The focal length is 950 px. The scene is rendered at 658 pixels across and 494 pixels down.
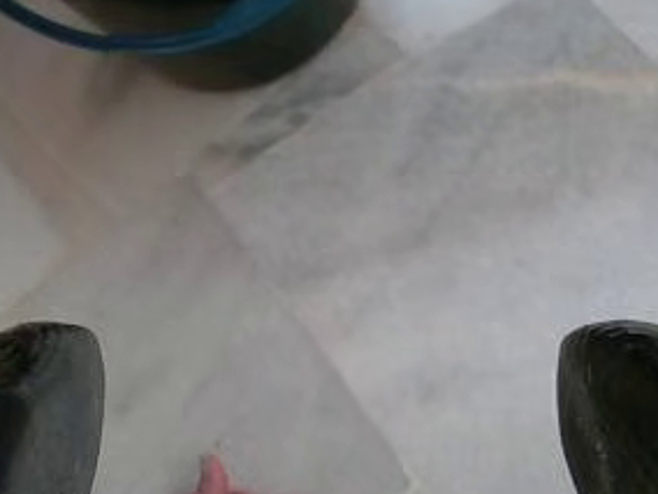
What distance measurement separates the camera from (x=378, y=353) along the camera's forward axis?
0.725 metres

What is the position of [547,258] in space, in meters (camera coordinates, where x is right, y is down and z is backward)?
(0.161, 0.009, -0.713)

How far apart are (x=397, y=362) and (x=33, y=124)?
1.324ft

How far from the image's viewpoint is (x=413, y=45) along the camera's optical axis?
2.562ft

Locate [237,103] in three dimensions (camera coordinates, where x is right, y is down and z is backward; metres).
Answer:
(-0.080, -0.122, -0.808)

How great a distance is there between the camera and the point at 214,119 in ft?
2.659

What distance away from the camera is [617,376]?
8.9 cm

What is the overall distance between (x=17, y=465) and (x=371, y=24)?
2.486 ft

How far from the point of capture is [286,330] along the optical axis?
2.451 ft

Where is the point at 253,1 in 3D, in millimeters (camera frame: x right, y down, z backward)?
(-51, -162, -628)

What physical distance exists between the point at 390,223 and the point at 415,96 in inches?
4.23

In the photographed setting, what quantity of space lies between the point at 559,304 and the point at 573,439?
61.7cm

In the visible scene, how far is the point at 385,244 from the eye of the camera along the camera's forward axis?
745mm

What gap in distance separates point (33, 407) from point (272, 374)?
0.675 m

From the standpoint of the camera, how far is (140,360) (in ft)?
2.529

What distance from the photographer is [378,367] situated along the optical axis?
0.722 m

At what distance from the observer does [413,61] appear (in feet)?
2.550

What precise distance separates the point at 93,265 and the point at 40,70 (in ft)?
0.659
